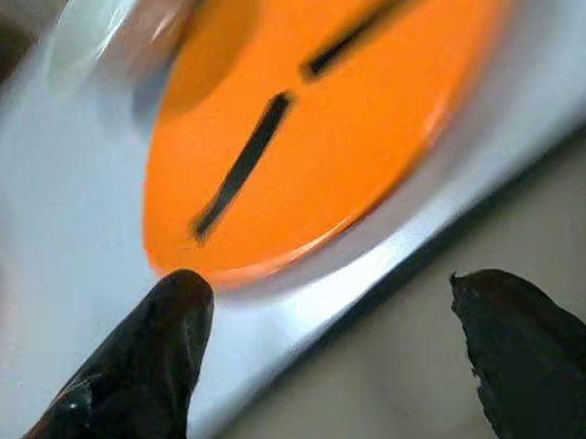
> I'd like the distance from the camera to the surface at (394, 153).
approx. 15.3 centimeters
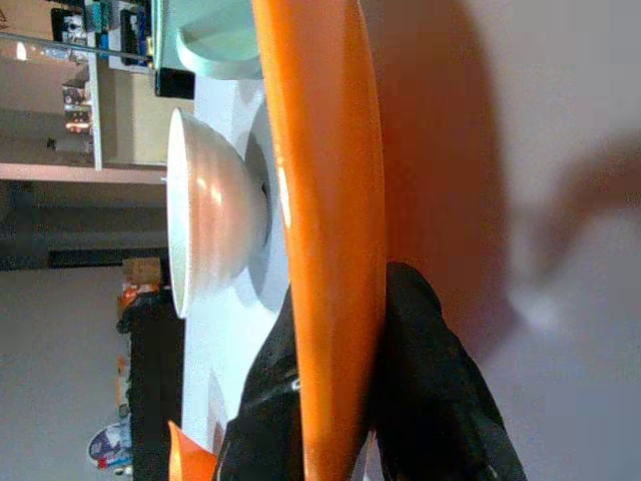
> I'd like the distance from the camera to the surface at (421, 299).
approx. 7.6 centimeters
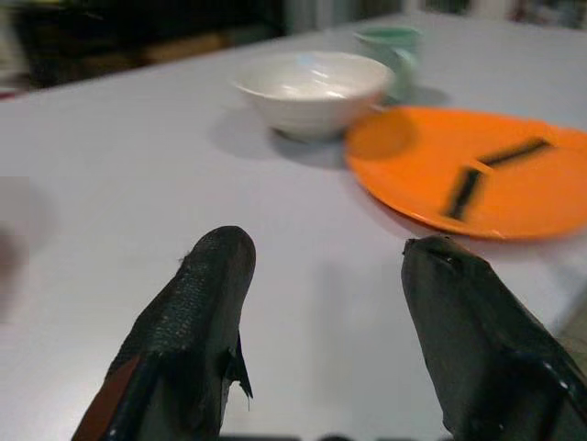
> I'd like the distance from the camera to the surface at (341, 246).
approx. 26.3 centimeters
